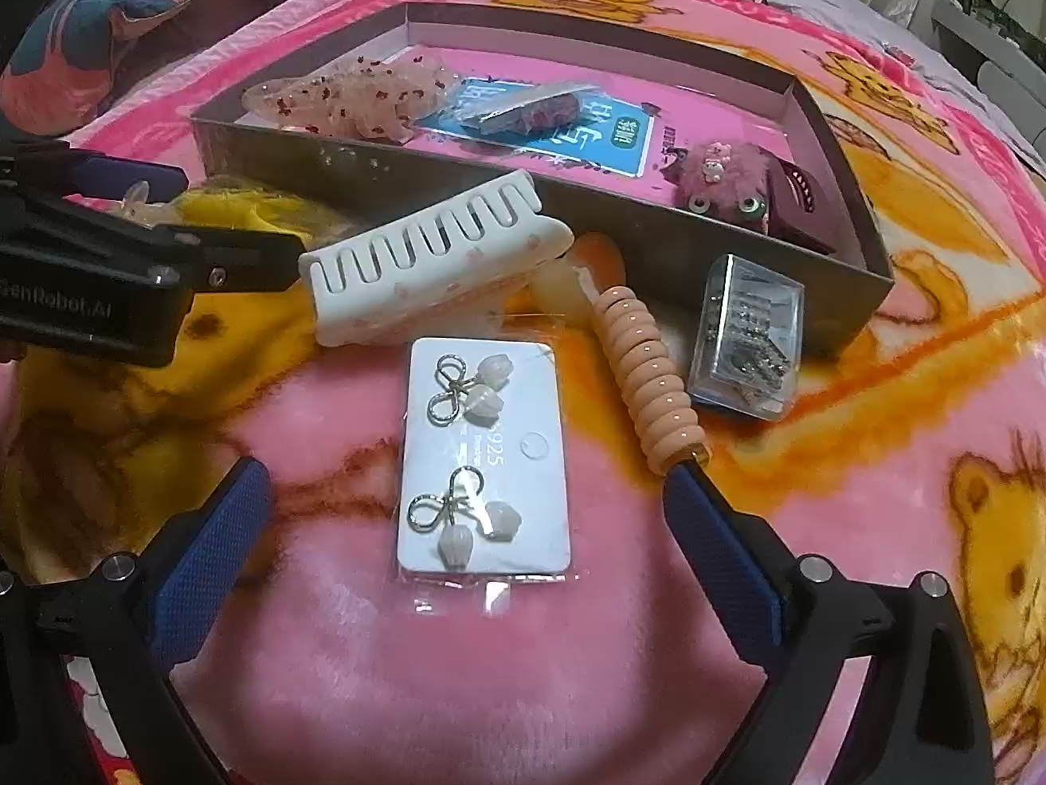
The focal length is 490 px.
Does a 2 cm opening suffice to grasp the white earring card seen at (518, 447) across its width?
nope
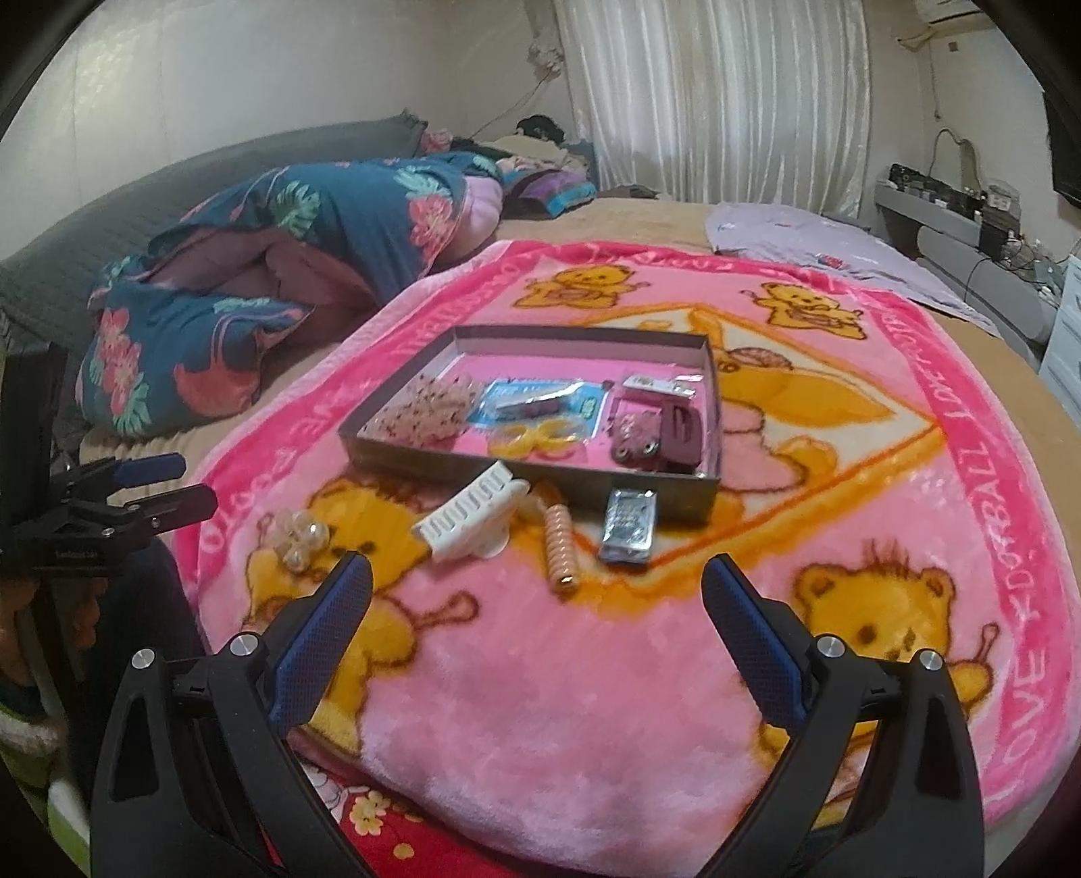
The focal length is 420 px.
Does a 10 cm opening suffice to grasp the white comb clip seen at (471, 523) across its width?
yep
